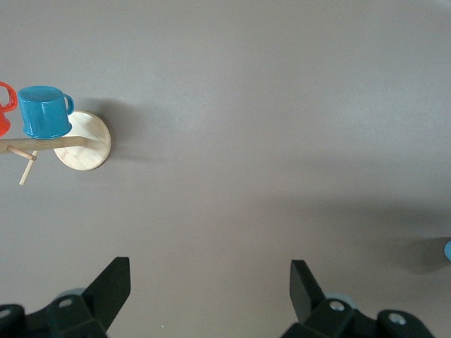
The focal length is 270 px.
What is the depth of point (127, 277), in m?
0.150
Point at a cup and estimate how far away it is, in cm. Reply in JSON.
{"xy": [46, 110], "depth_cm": 44.4}
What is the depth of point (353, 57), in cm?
55.0
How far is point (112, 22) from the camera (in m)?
0.561
